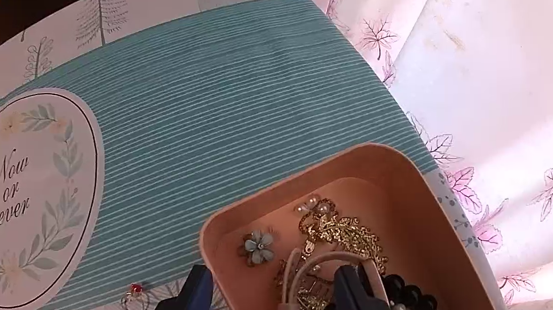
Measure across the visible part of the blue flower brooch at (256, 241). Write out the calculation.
True size ≈ 2.0 cm
Opposite edges: (256, 229), (258, 264)
Size in the image = √((258 − 256)² + (264 − 229)²) = 35 px
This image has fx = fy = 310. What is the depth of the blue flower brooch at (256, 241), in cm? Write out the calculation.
Depth = focal length × true size / size in the image = 310 × 2.0 / 35 = 17.7 cm
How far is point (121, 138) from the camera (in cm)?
20.8
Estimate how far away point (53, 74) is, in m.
0.227
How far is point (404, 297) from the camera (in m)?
0.170
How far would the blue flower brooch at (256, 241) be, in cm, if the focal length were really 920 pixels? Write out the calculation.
Depth = focal length × true size / size in the image = 920 × 2.0 / 35 = 52.6 cm
